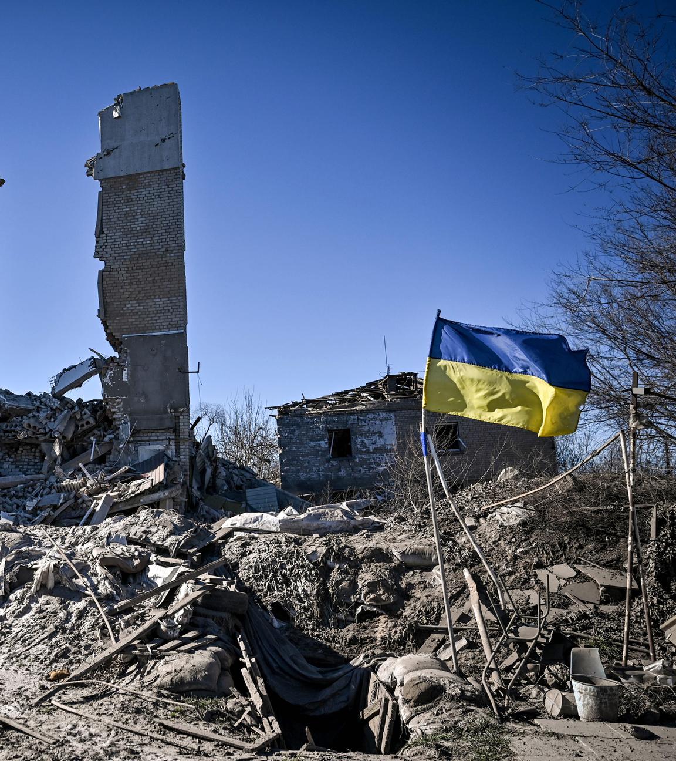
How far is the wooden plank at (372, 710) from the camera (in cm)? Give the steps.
Opposite edges: (382, 697), (361, 719)
True size ≈ 32.8 cm
Apparent size = √((382 − 361)² + (719 − 697)²) = 30 px
Focal length ≈ 620 px
Depth = focal length × true size ÷ apparent size = 620 × 32.8 ÷ 30 = 677.9 cm
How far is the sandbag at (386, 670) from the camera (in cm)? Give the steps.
Opposite edges: (392, 657), (387, 686)
True size ≈ 34.5 cm
Apparent size = √((392 − 387)² + (686 − 657)²) = 29 px
Depth = focal length × true size ÷ apparent size = 620 × 34.5 ÷ 29 = 737.6 cm
